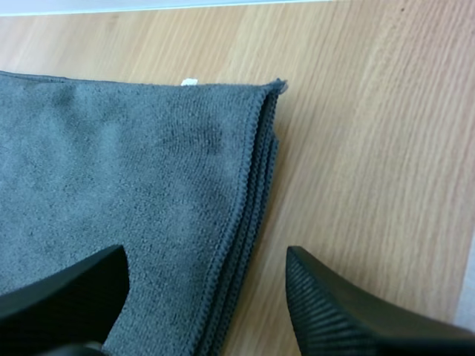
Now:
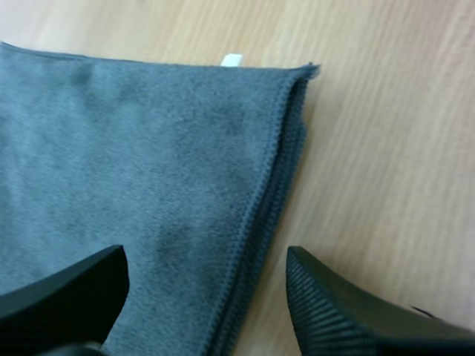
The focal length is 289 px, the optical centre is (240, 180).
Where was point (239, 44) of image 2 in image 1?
[195, 69]
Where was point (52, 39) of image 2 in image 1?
[26, 62]
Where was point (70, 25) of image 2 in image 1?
[44, 49]
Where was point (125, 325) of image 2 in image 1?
hidden
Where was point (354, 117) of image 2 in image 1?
[292, 136]
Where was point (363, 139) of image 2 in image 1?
[299, 156]
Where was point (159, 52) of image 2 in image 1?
[125, 75]
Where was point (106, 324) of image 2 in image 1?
on the gripper
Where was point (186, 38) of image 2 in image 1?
[149, 63]
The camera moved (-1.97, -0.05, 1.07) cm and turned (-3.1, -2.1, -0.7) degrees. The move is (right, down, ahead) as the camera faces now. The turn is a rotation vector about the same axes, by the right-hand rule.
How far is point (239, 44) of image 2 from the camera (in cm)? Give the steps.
In image 1: (195, 69)
Lens distortion: small
With the camera's turn undone = (195, 69) rotated by (3.1, 2.1, 0.7) degrees = (206, 51)
Shift in x = 206 - 239 = -33 px
Pixels from centre = 206 - 240 = -34 px
Depth = (focal length * move right - pixels from centre * move ahead) / shift = (289 * (-1.97) - (-34) * 1.07) / (-33) = (-569.33 - (-36.38)) / (-33) = -532.95 / (-33) = 16.2 cm
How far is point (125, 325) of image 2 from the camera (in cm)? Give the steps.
In image 1: hidden, so can't triangulate
Depth by eye ~ 14.0 cm
